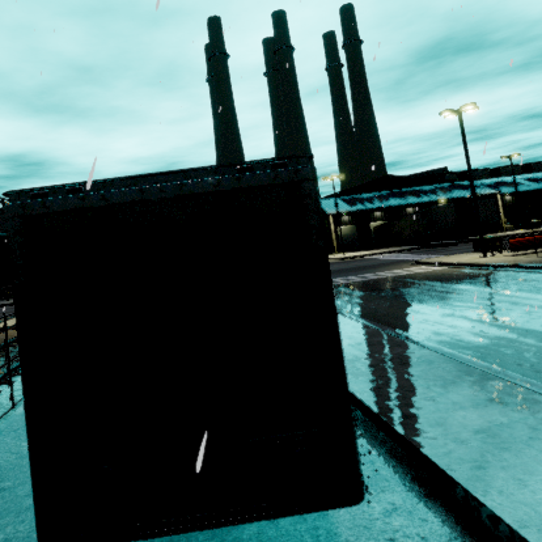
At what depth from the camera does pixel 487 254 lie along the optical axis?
31466 mm

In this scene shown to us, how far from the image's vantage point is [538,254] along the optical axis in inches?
1139

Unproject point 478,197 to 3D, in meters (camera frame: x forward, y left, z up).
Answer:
(67.40, -30.76, 11.88)

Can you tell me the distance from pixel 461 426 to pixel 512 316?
863cm

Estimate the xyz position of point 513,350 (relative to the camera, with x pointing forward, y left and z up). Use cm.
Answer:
(1065, -536, -165)

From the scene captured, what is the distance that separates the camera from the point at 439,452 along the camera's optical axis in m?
5.94

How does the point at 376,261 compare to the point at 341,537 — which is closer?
the point at 341,537

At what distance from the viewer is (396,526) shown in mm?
5366

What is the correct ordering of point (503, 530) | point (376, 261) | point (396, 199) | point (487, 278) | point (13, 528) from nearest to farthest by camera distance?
1. point (503, 530)
2. point (13, 528)
3. point (487, 278)
4. point (376, 261)
5. point (396, 199)

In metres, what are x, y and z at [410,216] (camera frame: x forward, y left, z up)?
(53.54, -16.58, 7.14)

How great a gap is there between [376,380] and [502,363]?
3.02m

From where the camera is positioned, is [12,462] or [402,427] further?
[12,462]

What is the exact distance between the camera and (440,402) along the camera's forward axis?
7441mm

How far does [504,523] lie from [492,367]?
4594 millimetres

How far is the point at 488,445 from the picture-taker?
19.7ft

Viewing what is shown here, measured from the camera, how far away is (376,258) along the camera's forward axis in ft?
146

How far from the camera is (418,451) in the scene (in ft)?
20.0

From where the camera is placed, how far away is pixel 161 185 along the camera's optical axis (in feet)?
10.9

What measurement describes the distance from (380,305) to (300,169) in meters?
15.2

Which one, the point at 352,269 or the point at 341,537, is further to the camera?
the point at 352,269

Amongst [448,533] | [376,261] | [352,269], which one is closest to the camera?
[448,533]

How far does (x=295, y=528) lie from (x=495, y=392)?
416 centimetres

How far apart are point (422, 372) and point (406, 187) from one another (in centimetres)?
6063
